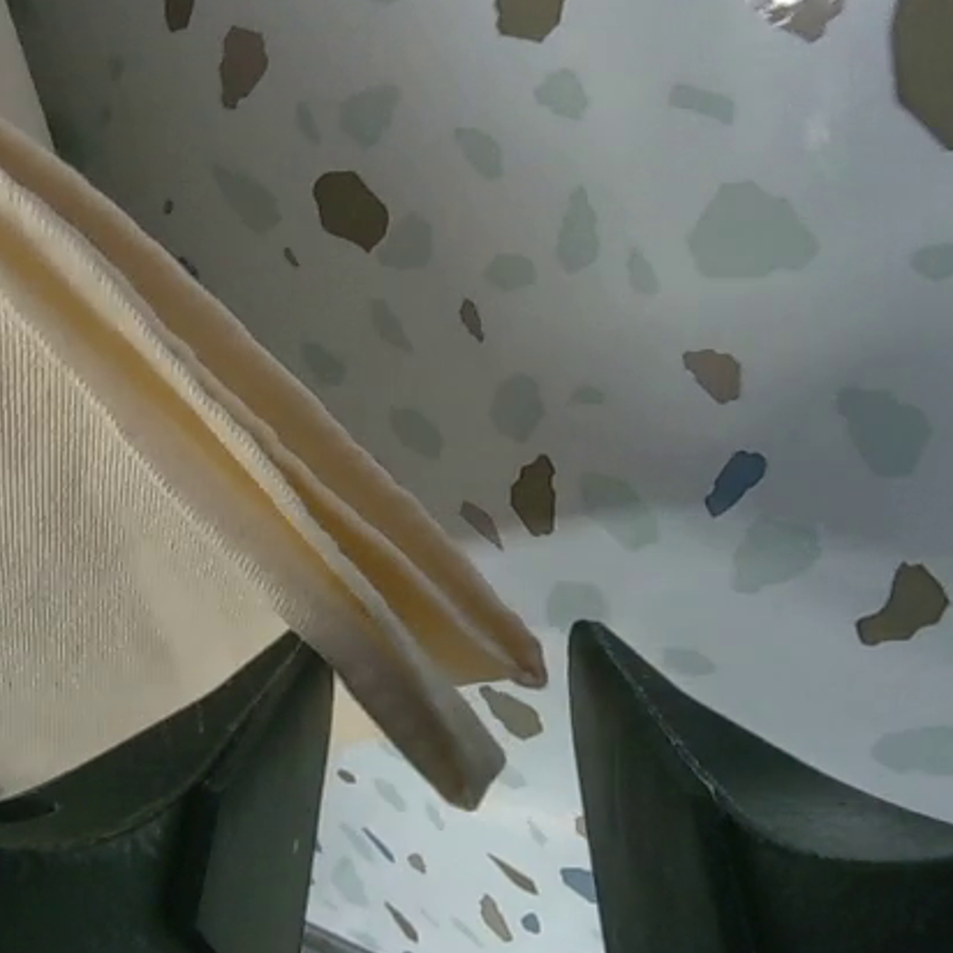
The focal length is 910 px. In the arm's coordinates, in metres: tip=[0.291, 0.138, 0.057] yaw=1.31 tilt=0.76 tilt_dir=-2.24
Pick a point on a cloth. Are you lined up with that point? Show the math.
Cloth: pixel (19, 493)
Where the gripper would land if it went straight down: (613, 517)
Offset right in the picture: about -0.068 m
Offset up in the picture: about 0.016 m
Picture right, in the arm's axes = (cos(yaw), sin(yaw)) = (cos(1.31), sin(1.31)) = (0.258, 0.966)
Picture up, in the arm's axes = (-sin(yaw), cos(yaw)) = (-0.966, 0.258)
Move = offset right * picture right + offset up * picture up = -0.068 * (0.258, 0.966) + 0.016 * (-0.966, 0.258) = (-0.033, -0.062) m
Goal = tip + move = (0.291, 0.138) + (-0.033, -0.062) = (0.258, 0.076) m
Distance to move = sqrt((-0.033)^2 + (-0.062)^2) = 0.070 m
Lined up (within 0.02 m)? 0.070 >= 0.02, so no
